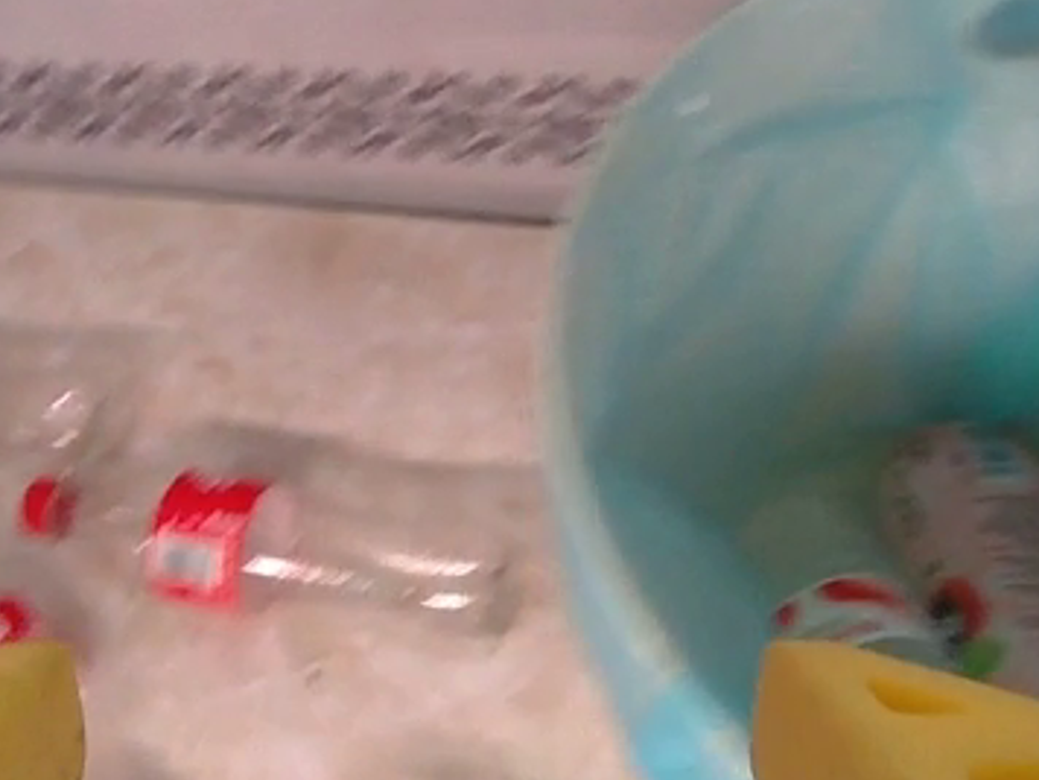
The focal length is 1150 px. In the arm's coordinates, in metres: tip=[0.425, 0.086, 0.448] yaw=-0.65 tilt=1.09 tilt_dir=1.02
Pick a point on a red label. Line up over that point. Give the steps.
Red label: pixel (205, 515)
Going straight down, the gripper lands: below the picture
Gap right in the picture ≈ -0.167 m
Gap up in the picture ≈ 0.191 m
Picture right, in the arm's axes = (cos(yaw), sin(yaw)) = (cos(-0.65), sin(-0.65)) = (0.796, -0.605)
Picture up, in the arm's axes = (-sin(yaw), cos(yaw)) = (0.605, 0.796)
Move = gap right · picture right + gap up · picture up = -0.167 · (0.796, -0.605) + 0.191 · (0.605, 0.796) = (-0.017, 0.253) m
New position = tip + move = (0.425, 0.086) + (-0.017, 0.253) = (0.408, 0.339) m
Distance to move = √((-0.017)² + 0.253²) = 0.254 m
Lined up already (within 0.02 m)? 0.254 ≥ 0.02, so no
